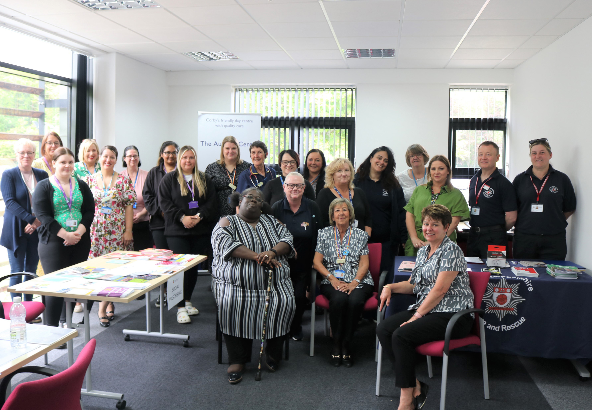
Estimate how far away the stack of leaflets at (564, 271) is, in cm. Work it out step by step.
Edges: (546, 270), (581, 273)
True size ≈ 25.2 cm
Size in pixels = √((581 − 546)² + (273 − 270)²) = 35 px
Focal length ≈ 420 px
Depth = focal length × true size / size in pixels = 420 × 25.2 / 35 = 302.4 cm
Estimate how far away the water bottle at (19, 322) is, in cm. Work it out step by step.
Edges: (17, 296), (18, 348)
True size ≈ 21.0 cm
Size in pixels = √((18 − 17)² + (348 − 296)²) = 52 px
Depth = focal length × true size / size in pixels = 420 × 21.0 / 52 = 169.6 cm
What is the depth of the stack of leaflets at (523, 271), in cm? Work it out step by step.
Edges: (511, 270), (537, 272)
True size ≈ 18.5 cm
Size in pixels = √((537 − 511)² + (272 − 270)²) = 26 px
Depth = focal length × true size / size in pixels = 420 × 18.5 / 26 = 298.8 cm
